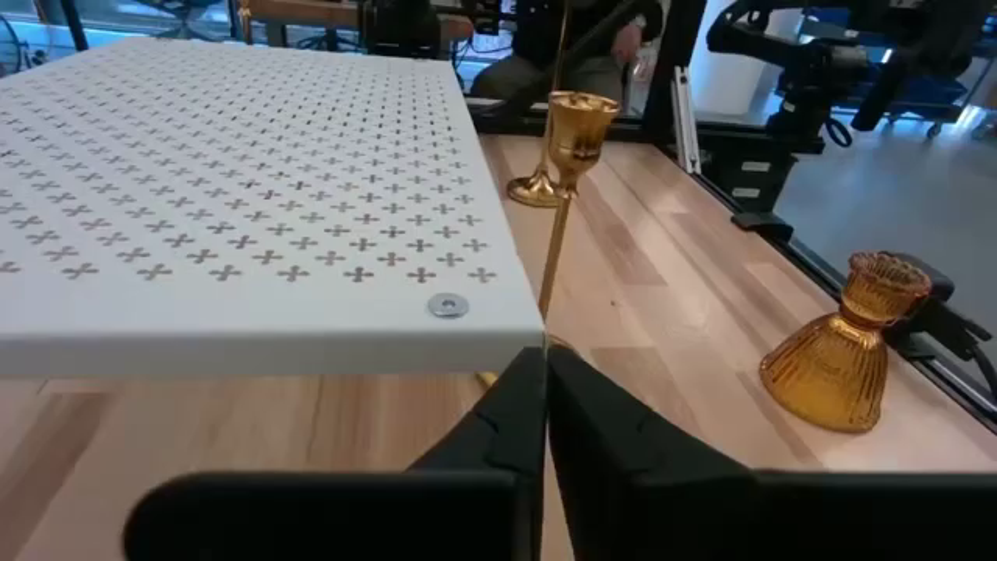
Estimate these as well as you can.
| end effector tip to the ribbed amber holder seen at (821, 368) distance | 0.272 m |
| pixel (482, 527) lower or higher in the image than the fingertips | lower |
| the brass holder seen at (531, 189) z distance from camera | 0.542 m |
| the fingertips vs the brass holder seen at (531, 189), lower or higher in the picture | lower |
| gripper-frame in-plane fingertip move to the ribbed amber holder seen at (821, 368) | right 0.185 m, then down 0.096 m |
